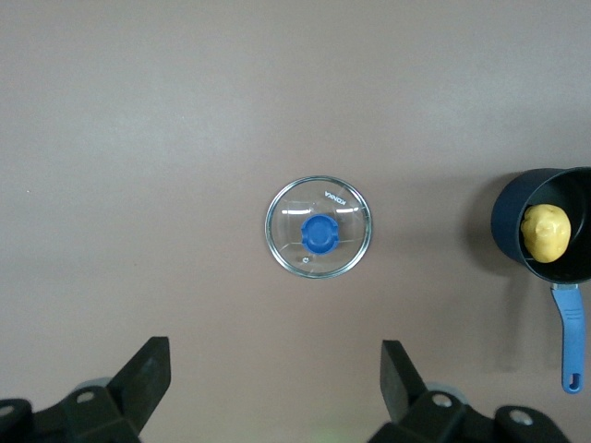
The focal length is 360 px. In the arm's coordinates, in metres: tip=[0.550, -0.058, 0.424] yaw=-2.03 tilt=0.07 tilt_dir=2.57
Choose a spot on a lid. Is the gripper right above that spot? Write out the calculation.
Lid: pixel (319, 217)
Spot straight below the gripper: (294, 221)
Error right in the image ~ 0.038 m
Error up in the image ~ 0.014 m
Image right, in the arm's axes = (cos(yaw), sin(yaw)) = (cos(-2.03), sin(-2.03)) = (-0.443, -0.896)
Image up, in the arm's axes = (-sin(yaw), cos(yaw)) = (0.896, -0.443)
Move = error right * image right + error up * image up = 0.038 * (-0.443, -0.896) + 0.014 * (0.896, -0.443) = (-0.004, -0.040) m
Target = tip + move = (0.550, -0.058) + (-0.004, -0.040) = (0.546, -0.098) m
Length of the move = sqrt((-0.004)**2 + (-0.040)**2) = 0.040 m
Lined up (within 0.02 m)? 0.040 >= 0.02, so no
